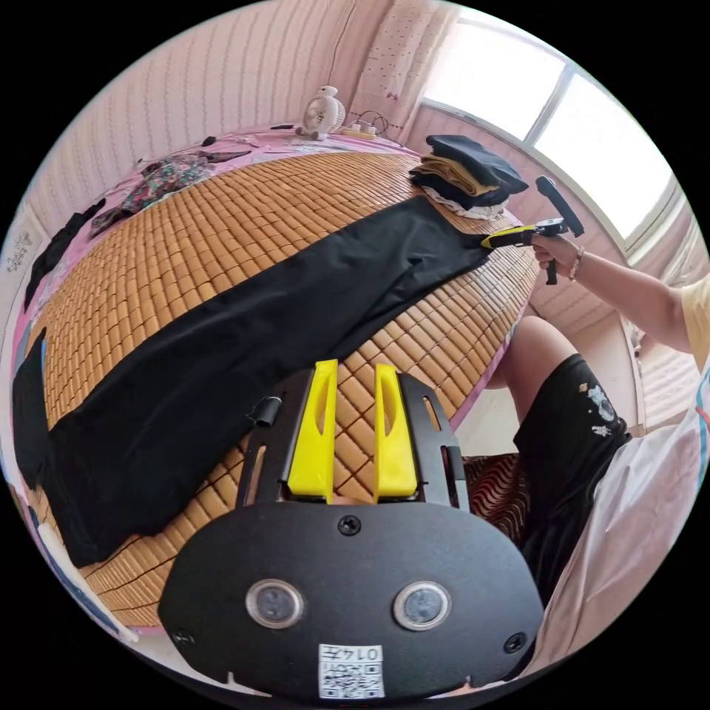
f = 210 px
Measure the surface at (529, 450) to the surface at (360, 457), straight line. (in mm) 312 mm
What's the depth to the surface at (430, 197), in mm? 500 mm
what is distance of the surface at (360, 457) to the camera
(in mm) 201 mm
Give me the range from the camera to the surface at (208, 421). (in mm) 175 mm
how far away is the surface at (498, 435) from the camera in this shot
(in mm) 911 mm
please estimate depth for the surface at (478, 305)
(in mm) 332 mm
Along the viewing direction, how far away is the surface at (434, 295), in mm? 314 mm
